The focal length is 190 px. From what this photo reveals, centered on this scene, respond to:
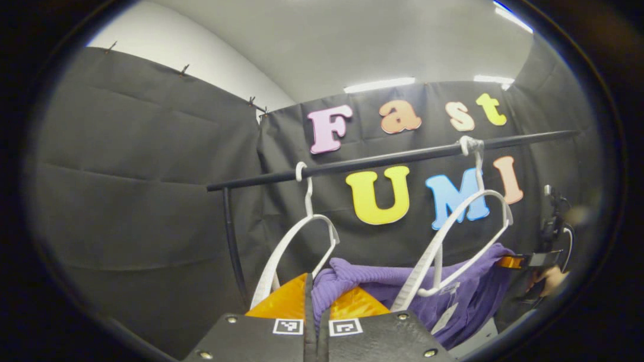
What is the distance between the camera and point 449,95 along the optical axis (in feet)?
3.00

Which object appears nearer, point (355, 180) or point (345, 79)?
point (355, 180)

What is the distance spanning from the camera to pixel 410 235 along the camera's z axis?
844 millimetres

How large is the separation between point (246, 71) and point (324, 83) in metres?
1.28

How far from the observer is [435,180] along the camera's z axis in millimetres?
873

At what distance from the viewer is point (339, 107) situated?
3.755 ft

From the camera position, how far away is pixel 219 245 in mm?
745

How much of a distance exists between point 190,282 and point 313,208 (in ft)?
2.49

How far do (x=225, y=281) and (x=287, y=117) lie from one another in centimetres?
119.3

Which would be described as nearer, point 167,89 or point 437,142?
point 167,89

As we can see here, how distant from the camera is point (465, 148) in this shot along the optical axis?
21.6 cm

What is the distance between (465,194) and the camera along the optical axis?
0.79m

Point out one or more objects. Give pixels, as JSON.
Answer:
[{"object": "white hangers", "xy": [454, 238]}]

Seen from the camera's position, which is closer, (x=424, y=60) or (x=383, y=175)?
(x=383, y=175)

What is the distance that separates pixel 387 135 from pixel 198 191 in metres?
1.05

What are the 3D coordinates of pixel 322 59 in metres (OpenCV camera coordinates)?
(0.025, -1.731, 1.937)

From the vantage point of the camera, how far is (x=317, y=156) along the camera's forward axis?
1.11 metres

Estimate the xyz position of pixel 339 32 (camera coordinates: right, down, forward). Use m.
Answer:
(0.228, -1.811, 1.446)
